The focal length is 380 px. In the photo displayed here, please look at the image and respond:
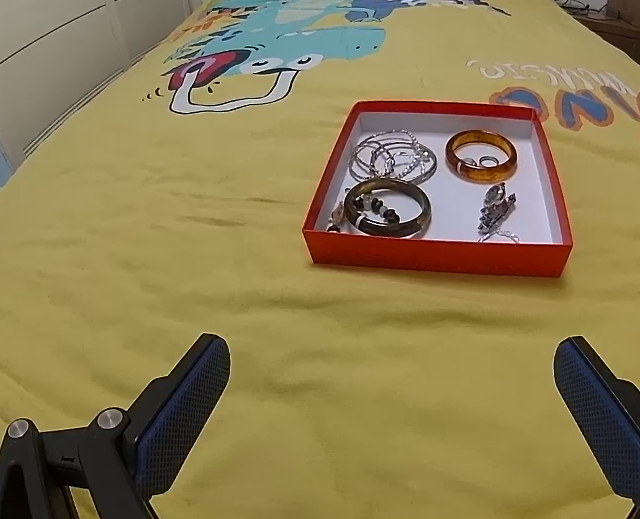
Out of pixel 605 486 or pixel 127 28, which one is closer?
pixel 605 486

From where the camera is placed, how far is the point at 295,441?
0.714 ft

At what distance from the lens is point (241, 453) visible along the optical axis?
218 millimetres

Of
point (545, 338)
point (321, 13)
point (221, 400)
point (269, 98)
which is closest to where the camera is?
point (545, 338)

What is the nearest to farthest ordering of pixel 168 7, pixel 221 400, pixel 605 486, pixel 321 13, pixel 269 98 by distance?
pixel 605 486, pixel 221 400, pixel 269 98, pixel 321 13, pixel 168 7

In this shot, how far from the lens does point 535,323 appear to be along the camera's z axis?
231 mm

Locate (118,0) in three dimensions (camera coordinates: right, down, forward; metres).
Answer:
(-0.926, -1.042, 1.189)

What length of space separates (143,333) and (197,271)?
76 mm

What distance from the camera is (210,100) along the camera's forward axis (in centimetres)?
57.9

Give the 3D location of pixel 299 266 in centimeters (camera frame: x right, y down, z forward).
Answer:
(-1.7, 0.6, 31.2)

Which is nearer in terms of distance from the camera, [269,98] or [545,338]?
[545,338]

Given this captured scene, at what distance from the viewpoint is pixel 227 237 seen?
356 millimetres

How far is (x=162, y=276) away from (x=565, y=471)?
352mm

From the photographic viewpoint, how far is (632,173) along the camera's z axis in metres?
0.302

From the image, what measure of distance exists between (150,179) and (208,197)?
0.114m

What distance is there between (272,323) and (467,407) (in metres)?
0.149

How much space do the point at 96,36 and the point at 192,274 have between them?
1.419m

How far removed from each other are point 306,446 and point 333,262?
0.145 m

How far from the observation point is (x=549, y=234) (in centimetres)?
27.9

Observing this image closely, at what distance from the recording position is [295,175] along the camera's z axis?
39.3 centimetres

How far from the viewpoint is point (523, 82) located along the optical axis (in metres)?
0.459

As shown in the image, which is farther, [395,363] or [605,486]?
[395,363]

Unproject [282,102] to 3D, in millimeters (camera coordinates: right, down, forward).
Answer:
(-60, -221, 511)
